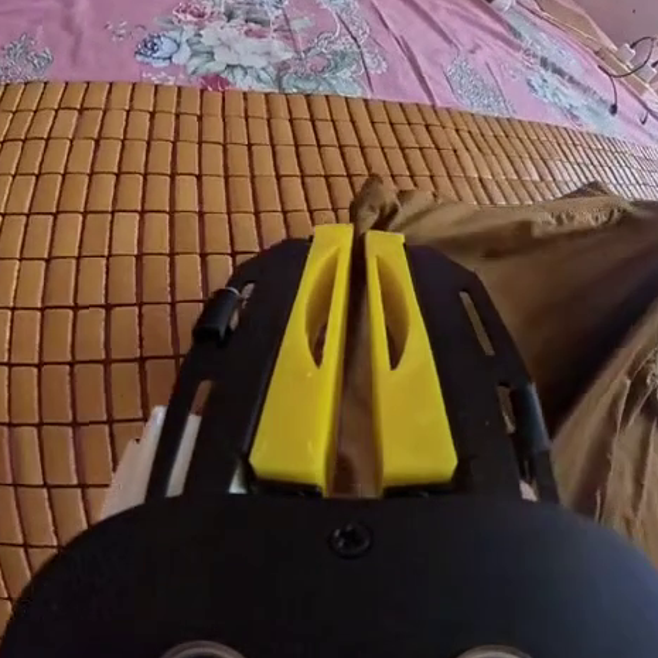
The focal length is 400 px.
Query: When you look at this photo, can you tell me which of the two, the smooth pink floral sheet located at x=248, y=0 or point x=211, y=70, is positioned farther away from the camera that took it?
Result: the smooth pink floral sheet located at x=248, y=0
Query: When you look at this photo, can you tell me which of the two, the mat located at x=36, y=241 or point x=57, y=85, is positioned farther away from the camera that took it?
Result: point x=57, y=85
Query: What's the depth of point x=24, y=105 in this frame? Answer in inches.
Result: 11.6 inches
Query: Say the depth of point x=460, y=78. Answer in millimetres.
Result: 510 millimetres
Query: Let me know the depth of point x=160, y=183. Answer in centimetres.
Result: 32.0 centimetres
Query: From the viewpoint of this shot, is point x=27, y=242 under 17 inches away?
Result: yes
